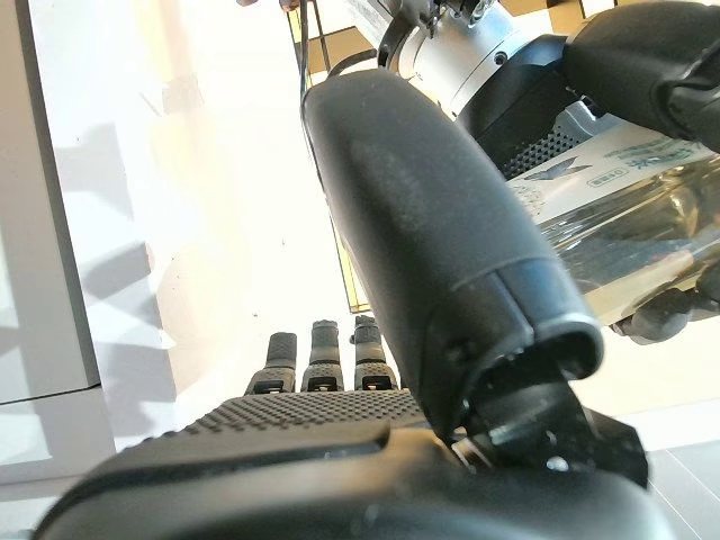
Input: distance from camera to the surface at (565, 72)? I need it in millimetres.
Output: 153
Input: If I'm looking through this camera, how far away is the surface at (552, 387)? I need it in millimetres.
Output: 54
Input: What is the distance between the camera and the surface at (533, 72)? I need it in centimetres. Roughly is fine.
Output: 16
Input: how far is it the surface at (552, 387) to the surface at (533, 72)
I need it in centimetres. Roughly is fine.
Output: 16
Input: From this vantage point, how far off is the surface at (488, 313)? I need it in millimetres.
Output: 49
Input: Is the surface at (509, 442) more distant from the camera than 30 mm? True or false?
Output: True.
